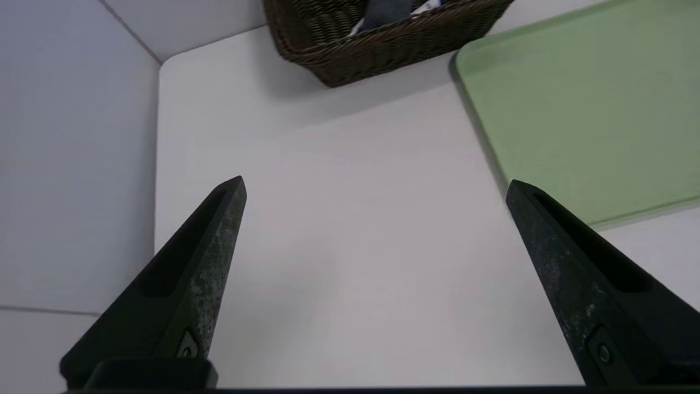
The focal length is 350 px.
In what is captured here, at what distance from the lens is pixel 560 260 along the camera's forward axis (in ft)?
0.30

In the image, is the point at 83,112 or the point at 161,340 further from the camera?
the point at 83,112

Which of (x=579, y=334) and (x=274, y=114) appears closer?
(x=579, y=334)

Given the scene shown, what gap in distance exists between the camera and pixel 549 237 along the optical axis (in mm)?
97

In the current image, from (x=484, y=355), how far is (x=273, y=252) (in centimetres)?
24.2

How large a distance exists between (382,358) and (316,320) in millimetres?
77

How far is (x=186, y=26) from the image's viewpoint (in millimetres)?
533

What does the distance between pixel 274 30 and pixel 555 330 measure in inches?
16.36

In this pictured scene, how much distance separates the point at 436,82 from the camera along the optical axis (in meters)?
0.45

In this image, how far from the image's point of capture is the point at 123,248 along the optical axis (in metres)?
0.43

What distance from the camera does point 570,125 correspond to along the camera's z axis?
390 millimetres

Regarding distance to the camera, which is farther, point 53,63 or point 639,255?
point 53,63

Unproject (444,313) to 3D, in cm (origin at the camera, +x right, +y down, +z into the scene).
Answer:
(9.3, 11.2, 34.5)

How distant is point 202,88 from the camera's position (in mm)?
526

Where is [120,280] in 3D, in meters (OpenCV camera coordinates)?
(-0.272, 0.096, 0.414)

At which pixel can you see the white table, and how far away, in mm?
[339,262], 385 mm

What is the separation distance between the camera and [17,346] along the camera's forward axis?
296 millimetres

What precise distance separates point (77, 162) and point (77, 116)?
5.5 cm
